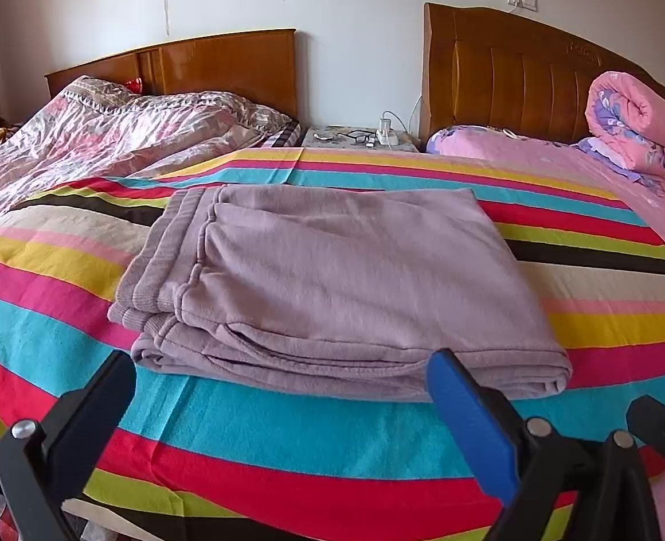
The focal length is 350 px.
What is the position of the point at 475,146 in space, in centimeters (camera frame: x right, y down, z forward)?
(52.8, -43.5, 114.5)

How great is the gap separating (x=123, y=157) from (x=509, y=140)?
145.2 cm

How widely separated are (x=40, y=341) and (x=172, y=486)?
0.183 metres

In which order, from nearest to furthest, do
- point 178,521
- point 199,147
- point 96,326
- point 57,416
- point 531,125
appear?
point 57,416, point 178,521, point 96,326, point 199,147, point 531,125

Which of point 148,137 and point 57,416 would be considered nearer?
point 57,416

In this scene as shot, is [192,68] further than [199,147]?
Yes

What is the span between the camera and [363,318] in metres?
0.223

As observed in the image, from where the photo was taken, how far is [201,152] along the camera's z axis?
1066 millimetres

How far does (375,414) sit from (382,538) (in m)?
0.084

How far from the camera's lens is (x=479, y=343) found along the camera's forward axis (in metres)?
0.204

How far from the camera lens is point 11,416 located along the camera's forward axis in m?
0.177

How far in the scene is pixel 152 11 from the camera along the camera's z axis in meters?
1.271

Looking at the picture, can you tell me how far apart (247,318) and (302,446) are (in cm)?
8.7

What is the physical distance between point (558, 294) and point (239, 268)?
315 mm

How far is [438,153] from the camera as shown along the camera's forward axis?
1352 mm

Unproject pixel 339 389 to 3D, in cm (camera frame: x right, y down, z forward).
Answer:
(0.6, 7.3, 21.1)

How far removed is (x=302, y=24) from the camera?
137.0 centimetres

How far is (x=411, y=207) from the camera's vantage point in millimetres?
340

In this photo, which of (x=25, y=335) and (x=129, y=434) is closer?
(x=129, y=434)

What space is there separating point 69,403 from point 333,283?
193mm

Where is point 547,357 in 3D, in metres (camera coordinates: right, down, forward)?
(0.145, 0.058, 0.199)

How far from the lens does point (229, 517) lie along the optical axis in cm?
16.0

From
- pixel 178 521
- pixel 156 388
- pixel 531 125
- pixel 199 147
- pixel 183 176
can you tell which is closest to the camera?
pixel 178 521
